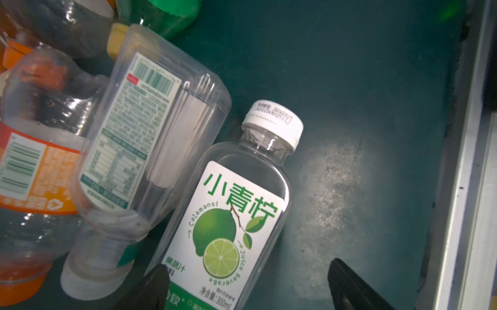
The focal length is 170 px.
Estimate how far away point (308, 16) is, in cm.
14.8
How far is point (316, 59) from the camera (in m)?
0.147
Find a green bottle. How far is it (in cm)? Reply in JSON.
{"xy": [166, 16], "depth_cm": 12.2}
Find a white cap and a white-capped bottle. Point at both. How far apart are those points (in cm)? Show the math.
White cap: pixel (268, 114), depth ≈ 10.8 cm
White-capped bottle: pixel (223, 229), depth ≈ 10.5 cm
Difference in the image plane ≈ 7.1 cm
Depth difference = 10.8 − 10.5 = 0.3 cm
Total distance = √(difference in the image plane² + depth difference²) = √(7.1² + 0.3²) = 7.1 cm
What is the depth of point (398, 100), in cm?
14.4
